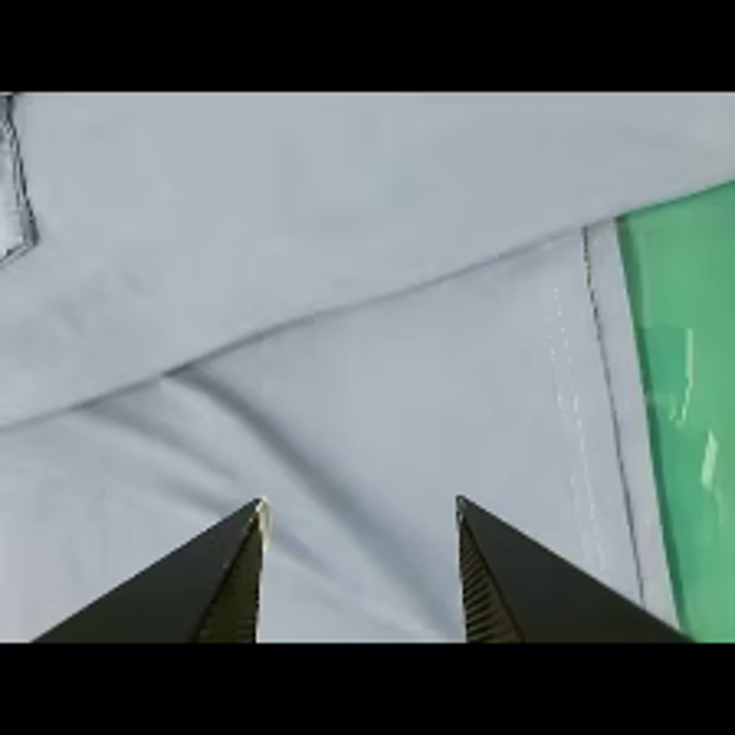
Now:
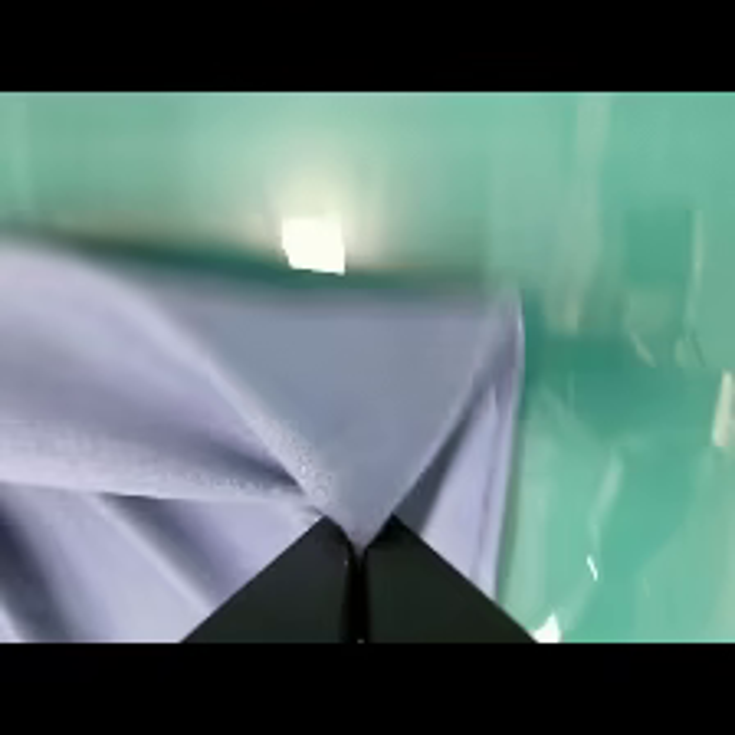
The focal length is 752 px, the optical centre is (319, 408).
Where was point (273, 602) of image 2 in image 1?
on the gripper
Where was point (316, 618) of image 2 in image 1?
on the gripper
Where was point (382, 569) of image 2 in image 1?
on the gripper
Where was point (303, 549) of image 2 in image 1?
on the gripper
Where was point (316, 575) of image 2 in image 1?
on the gripper
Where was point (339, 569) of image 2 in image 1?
on the gripper
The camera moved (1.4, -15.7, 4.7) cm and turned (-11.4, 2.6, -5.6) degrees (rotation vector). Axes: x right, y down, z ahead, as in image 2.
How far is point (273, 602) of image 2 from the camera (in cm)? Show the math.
Match in image 1: it moves with the camera, so can't triangulate
Estimated depth ≈ 11.5 cm
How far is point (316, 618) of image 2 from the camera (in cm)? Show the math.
Match in image 1: it moves with the camera, so can't triangulate
Estimated depth ≈ 11.0 cm
